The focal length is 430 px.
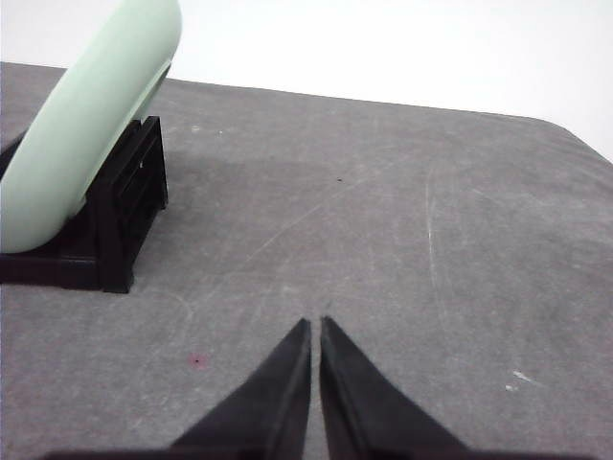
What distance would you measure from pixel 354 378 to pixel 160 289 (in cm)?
23.3

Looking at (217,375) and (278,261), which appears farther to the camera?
(278,261)

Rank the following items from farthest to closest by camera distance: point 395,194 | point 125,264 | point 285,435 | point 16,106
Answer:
1. point 16,106
2. point 395,194
3. point 125,264
4. point 285,435

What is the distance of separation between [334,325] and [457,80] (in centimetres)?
65.7

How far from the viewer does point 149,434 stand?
209 mm

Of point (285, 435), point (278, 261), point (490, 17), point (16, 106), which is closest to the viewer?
point (285, 435)

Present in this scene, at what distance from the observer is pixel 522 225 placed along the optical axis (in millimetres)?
419

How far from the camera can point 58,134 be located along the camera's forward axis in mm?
198

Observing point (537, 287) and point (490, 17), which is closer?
point (537, 287)

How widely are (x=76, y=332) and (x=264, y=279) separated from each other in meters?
0.121

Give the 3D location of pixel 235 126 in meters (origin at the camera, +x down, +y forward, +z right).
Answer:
(-0.129, 0.546, -0.100)

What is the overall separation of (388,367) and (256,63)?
54.7 centimetres

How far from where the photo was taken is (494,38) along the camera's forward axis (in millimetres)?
650

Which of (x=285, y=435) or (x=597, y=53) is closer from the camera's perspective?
(x=285, y=435)

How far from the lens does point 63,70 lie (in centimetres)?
65.2

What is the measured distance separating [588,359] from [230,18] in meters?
0.606

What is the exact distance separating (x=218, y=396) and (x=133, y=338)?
6.6 cm

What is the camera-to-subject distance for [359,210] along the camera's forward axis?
409mm

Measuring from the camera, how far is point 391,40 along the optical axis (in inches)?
25.67

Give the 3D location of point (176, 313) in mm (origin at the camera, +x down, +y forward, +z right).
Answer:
(54, 276, -88)

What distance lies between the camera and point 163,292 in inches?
11.40

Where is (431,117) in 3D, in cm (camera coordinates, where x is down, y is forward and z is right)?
(-17.2, 67.2, 18.1)

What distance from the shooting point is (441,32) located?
2.119ft
